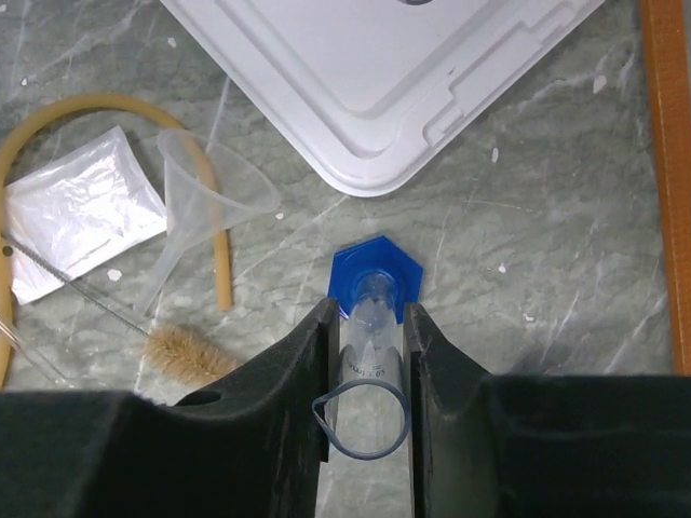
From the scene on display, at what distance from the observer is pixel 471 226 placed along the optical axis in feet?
0.89

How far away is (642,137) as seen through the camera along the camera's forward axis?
0.26m

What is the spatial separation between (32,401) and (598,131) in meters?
0.30

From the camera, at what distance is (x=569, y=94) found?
0.26 metres

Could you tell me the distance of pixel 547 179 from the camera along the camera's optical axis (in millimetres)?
267

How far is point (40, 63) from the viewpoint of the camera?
0.853 feet

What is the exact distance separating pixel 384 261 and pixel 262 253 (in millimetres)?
70

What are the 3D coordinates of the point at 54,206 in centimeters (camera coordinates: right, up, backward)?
(-15.6, 2.8, -26.6)

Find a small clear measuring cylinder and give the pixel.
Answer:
[370,345]

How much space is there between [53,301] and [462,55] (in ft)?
0.86

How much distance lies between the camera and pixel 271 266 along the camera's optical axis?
10.77 inches

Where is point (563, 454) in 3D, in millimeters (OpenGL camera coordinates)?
(14, -13, -29)

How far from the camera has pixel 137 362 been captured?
11.05 inches

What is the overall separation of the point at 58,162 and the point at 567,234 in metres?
0.29

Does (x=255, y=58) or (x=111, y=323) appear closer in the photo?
(x=255, y=58)

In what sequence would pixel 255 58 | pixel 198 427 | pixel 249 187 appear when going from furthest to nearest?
1. pixel 249 187
2. pixel 255 58
3. pixel 198 427

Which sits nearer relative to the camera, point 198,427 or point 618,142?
point 198,427

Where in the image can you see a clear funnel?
(208, 194)

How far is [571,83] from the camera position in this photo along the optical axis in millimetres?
260
